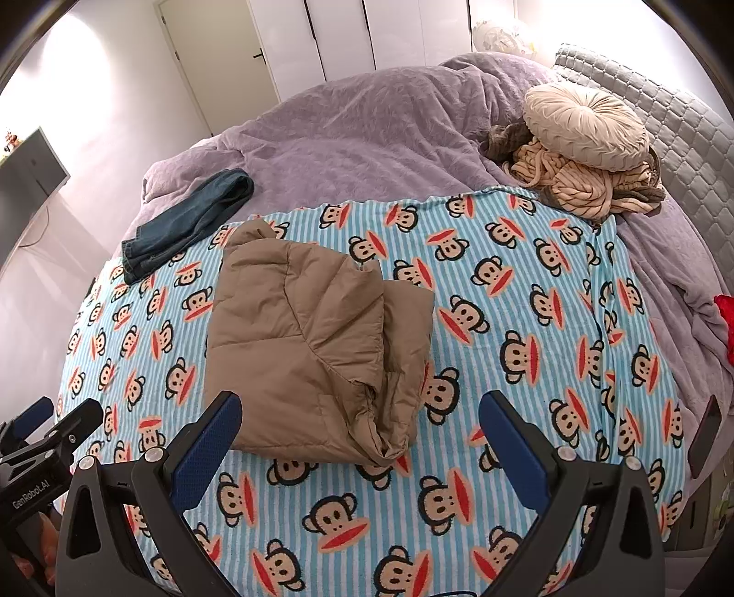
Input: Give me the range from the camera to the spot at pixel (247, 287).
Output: Somewhere near 357 millimeters.
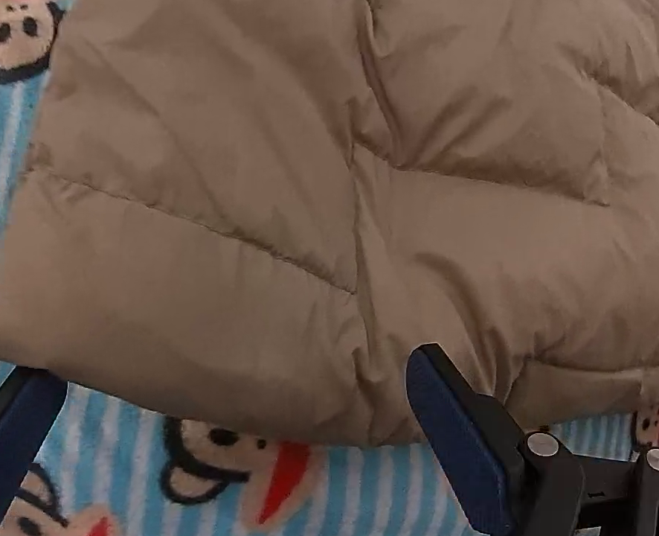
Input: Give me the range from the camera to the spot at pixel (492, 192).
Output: Somewhere near 207 millimeters.
